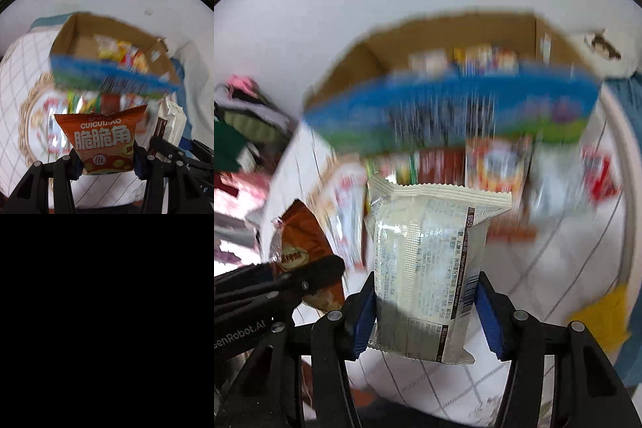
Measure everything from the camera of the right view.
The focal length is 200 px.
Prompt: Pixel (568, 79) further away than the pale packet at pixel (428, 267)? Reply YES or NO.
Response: YES

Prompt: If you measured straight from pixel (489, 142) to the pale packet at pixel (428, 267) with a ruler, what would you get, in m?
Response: 0.192 m

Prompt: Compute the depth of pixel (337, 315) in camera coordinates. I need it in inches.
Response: 2.8 in

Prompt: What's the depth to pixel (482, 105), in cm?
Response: 18.4 cm

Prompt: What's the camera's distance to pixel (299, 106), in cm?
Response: 145.0 cm

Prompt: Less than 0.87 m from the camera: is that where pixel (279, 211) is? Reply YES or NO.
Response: YES

